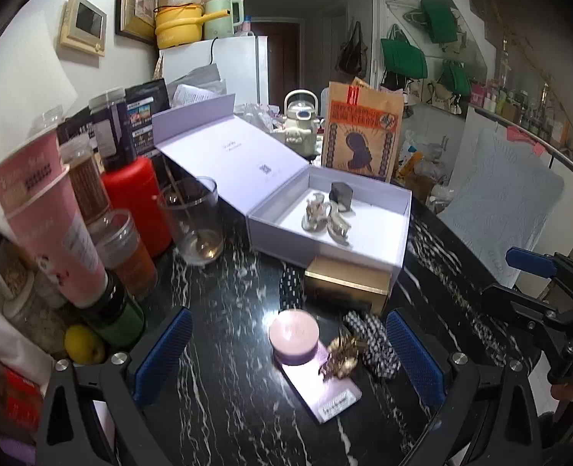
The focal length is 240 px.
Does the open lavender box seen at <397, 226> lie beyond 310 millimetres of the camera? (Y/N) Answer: Y.
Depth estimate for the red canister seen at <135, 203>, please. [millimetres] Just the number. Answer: 281
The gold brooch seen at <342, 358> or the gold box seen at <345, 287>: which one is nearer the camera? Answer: gold brooch
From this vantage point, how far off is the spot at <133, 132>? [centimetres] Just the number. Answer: 33.1
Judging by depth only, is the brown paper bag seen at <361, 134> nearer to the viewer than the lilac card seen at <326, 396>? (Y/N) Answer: N.
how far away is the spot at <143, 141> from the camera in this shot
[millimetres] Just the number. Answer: 349
